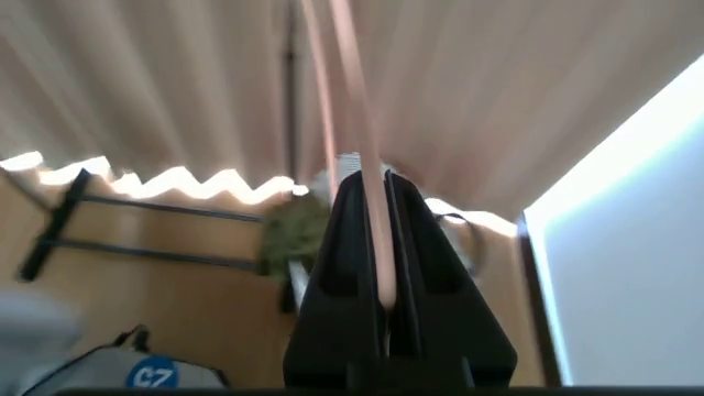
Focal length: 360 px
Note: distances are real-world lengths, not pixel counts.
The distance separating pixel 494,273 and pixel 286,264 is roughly 85 cm.
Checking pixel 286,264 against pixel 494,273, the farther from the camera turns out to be pixel 494,273.
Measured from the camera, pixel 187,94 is 90 cm away.
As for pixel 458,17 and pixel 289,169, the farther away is pixel 289,169.
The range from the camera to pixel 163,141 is 105 cm.
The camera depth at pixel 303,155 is 114 cm.
